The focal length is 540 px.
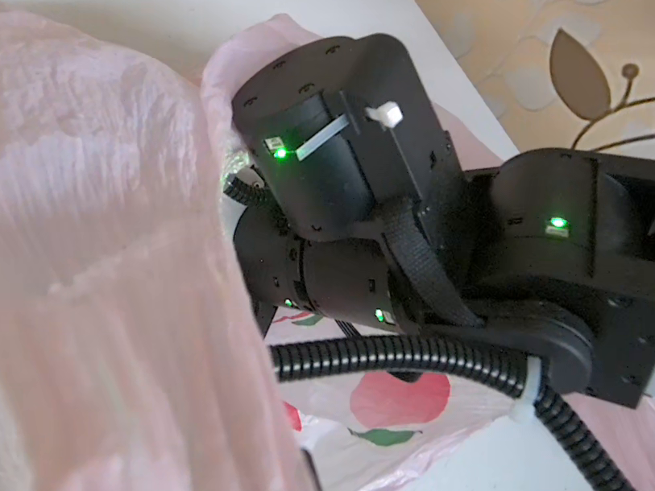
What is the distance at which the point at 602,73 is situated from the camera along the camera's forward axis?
64.9cm

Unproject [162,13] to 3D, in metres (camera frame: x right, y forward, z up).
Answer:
(-0.155, 0.470, 0.204)

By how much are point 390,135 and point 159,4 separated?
1.265 feet

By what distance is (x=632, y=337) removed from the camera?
18.6 centimetres

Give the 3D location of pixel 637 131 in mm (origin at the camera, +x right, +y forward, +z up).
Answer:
(356, 647, 128)

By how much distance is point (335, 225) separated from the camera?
20.8 cm

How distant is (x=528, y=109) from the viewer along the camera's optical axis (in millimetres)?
724

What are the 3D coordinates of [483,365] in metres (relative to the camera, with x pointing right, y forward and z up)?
(0.050, 0.186, -0.035)

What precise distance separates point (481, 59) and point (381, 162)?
62.6cm

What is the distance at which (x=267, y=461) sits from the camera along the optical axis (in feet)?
0.329

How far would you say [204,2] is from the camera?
0.502 m

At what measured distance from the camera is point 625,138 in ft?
2.163

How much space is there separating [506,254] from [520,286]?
0.038 feet

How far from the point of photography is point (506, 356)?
18.9cm

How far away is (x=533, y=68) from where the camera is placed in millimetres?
699
